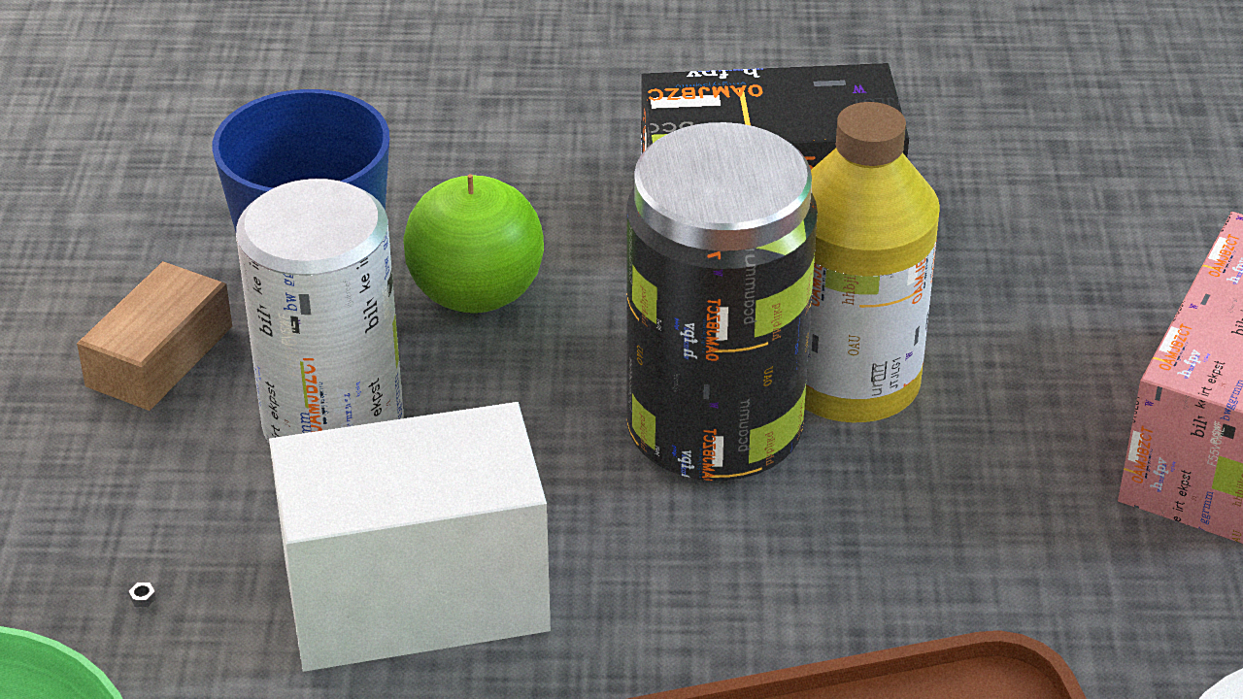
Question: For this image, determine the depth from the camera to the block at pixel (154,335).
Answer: 1.131 m

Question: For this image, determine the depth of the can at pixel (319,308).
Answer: 1.040 m

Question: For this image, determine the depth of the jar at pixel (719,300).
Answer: 1.022 m

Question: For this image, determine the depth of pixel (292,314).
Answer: 1.043 m

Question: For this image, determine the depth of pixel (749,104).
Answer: 1.194 m

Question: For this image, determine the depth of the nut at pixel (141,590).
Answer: 1.046 m

